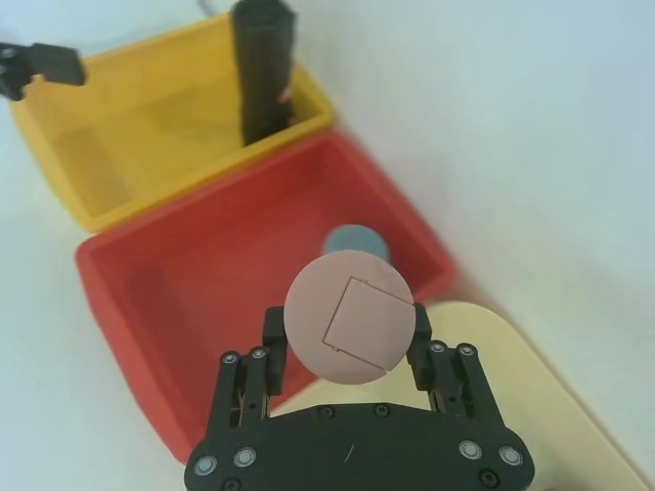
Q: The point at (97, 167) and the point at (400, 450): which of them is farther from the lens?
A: the point at (97, 167)
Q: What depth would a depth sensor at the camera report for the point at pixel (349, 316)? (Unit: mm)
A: 150 millimeters
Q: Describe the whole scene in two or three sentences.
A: A black gripper holds a round, pinkish object above a row of yellow, red and cream containers on a pale surface. A dark cylindrical object stands in the yellow bin, and a small blue-grey round object sits in the red one. Part of another black object is visible at the left edge.
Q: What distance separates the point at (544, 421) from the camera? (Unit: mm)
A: 309 millimeters
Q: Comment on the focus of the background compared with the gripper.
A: The background is blurrier than the gripper.
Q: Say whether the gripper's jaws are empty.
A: No, they hold a round object.
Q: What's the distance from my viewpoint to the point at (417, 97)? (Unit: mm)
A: 303 millimeters
